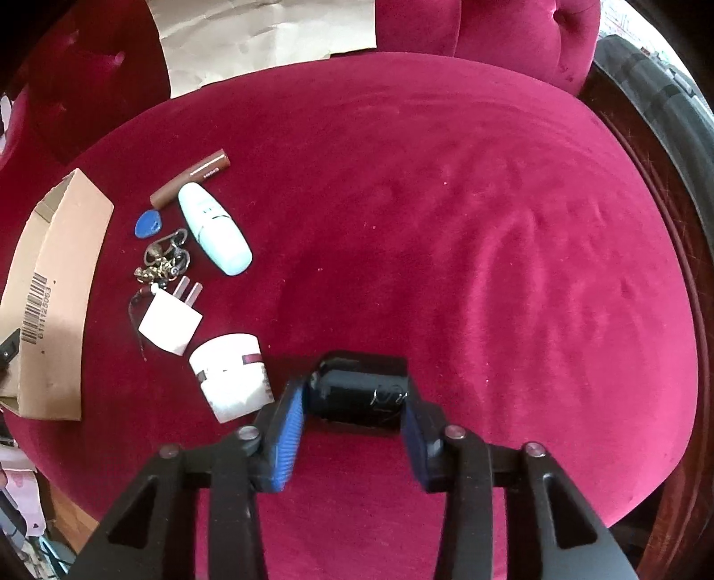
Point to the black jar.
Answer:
(359, 393)

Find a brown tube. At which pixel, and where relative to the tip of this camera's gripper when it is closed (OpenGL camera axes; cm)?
(190, 176), offset (-12.9, 14.2, -4.3)

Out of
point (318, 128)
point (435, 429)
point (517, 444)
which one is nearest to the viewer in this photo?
point (435, 429)

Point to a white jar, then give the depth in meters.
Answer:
(232, 377), 0.114 meters

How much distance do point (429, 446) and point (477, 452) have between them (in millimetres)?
15

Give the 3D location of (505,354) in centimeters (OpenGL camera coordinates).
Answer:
(9.0, -2.7, -14.3)

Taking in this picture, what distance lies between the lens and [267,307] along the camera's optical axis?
0.155 meters

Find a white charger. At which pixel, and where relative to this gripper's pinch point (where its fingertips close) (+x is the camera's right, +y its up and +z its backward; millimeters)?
(170, 322), offset (-105, 29, -3)

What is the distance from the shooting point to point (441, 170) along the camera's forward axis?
17.5cm

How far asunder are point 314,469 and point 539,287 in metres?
0.177

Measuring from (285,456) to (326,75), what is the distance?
1.115 ft

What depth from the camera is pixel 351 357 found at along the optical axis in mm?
116

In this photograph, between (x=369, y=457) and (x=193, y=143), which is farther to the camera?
(x=193, y=143)

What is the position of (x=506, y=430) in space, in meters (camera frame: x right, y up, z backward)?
(0.089, -0.070, -0.130)

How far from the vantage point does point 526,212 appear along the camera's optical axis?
0.166m

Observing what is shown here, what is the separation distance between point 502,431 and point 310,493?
0.113 m

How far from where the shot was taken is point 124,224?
0.598ft

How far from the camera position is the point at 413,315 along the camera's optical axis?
0.494 feet

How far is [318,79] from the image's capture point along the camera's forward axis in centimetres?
22.1

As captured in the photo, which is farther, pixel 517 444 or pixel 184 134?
pixel 184 134

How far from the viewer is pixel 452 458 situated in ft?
0.231

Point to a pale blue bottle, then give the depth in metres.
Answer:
(214, 229), 0.146 metres

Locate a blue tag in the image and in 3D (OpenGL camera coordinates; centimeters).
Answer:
(148, 223), at (-16.8, 7.1, -17.4)
